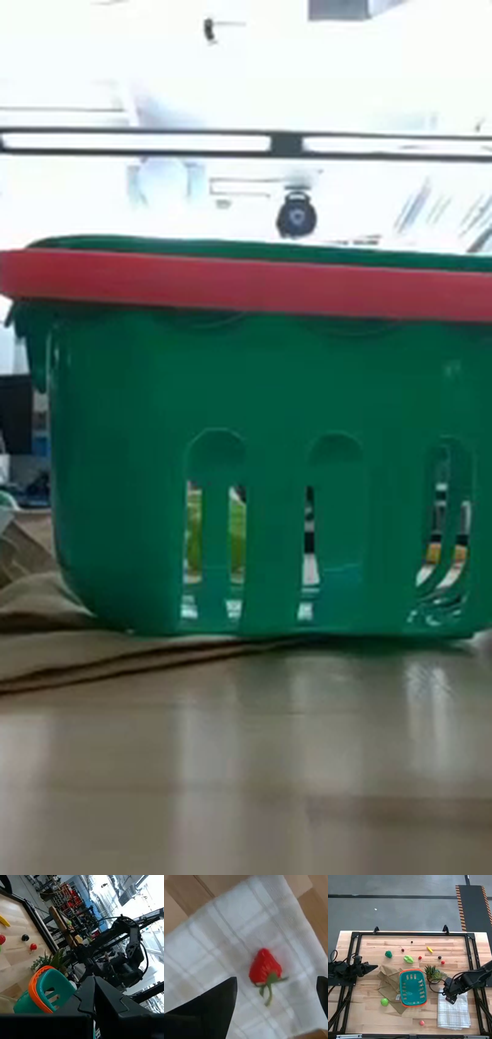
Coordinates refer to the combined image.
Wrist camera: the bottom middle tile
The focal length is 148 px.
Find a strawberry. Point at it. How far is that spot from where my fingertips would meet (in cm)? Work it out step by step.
Where the fingertips would meet: pixel (278, 982), depth ≈ 10.9 cm
Strawberry: pixel (264, 969), depth ≈ 13.6 cm
Ahead = object depth - fingertip depth = 13.6 - 10.9 = 2.7 cm
Right of the fingertips ≈ -1.1 cm
Down from the fingertips ≈ -0.7 cm
Straight-line distance = √(ahead² + right² + down²) = √(2.7² + (-1.1)² + (-0.7)²) = 3.0 cm
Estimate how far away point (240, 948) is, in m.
0.15
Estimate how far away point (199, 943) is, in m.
0.15
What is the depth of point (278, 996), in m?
0.17
